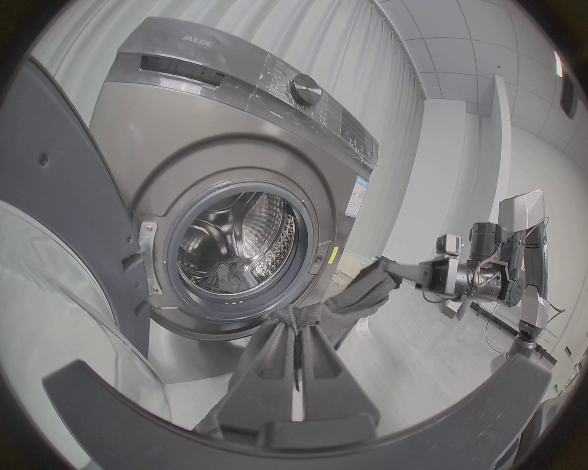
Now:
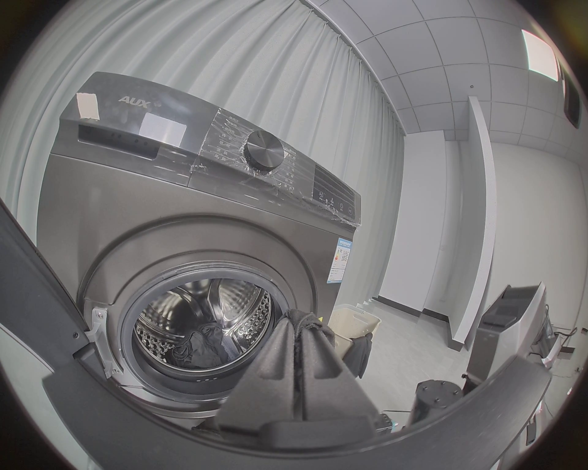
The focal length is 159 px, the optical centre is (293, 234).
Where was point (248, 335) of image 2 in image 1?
[267, 270]
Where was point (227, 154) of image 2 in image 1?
[278, 89]
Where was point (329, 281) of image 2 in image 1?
[346, 213]
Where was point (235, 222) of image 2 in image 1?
[279, 146]
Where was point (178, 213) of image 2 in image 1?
[236, 132]
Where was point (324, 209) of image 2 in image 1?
[349, 146]
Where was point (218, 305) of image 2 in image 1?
[240, 241]
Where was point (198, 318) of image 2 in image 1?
[222, 254]
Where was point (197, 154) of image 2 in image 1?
[255, 86]
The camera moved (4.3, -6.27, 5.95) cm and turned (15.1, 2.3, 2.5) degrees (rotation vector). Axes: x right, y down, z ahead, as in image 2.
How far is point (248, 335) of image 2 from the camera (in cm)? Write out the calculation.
Match in image 1: (267, 270)
Lens distortion: too large to triangulate
Depth ≈ 50.0 cm
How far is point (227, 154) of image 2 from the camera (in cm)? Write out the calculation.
Match in image 1: (278, 89)
Lens distortion: too large to triangulate
Depth ≈ 18.1 cm
